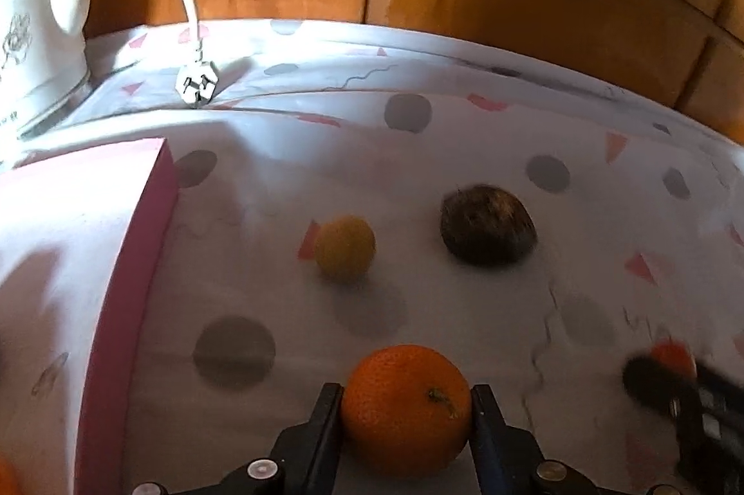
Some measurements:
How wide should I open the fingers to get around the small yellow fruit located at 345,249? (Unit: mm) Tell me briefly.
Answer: Probably around 25 millimeters.
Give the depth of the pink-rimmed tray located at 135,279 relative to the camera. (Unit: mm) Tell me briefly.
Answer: I'd estimate 123 millimeters.
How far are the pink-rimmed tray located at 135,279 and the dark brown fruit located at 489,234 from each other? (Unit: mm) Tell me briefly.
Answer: About 148 millimeters.
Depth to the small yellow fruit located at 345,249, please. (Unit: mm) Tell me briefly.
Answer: Its depth is about 151 millimeters.
